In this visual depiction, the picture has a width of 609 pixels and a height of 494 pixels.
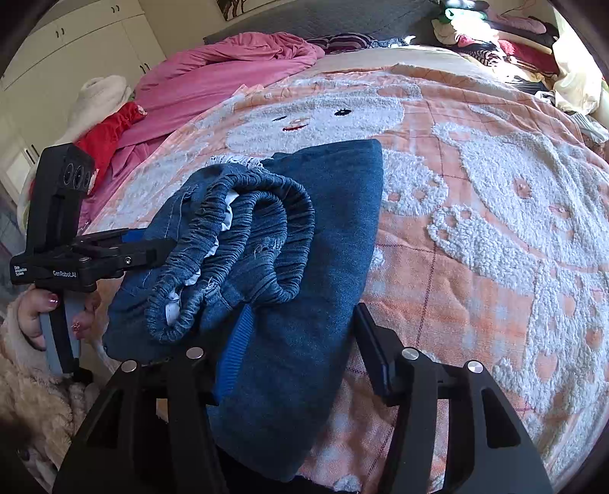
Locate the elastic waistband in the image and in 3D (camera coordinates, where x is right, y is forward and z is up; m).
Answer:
[265,236], at (-0.020, 0.125, 0.007)

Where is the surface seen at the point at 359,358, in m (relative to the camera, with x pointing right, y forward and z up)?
(0.030, 0.108, -0.056)

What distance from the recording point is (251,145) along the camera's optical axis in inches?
12.03

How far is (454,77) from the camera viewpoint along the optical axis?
306 mm

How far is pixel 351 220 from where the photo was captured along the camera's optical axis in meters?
0.133

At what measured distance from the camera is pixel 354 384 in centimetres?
10.2

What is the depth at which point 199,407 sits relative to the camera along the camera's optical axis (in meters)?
0.049

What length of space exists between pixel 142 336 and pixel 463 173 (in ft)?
0.871

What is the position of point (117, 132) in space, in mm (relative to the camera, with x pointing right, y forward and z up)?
(-562, 472, 359)

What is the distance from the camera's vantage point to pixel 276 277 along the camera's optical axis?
0.112 m

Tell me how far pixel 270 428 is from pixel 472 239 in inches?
6.11

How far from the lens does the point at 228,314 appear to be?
0.102m

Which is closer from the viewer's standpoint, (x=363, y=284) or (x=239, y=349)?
(x=239, y=349)

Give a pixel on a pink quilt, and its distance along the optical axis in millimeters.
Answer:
(236, 64), 645 millimeters

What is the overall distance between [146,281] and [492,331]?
21.4 cm

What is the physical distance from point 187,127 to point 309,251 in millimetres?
694

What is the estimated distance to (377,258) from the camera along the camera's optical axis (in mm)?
137

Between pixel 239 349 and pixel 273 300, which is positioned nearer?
pixel 239 349
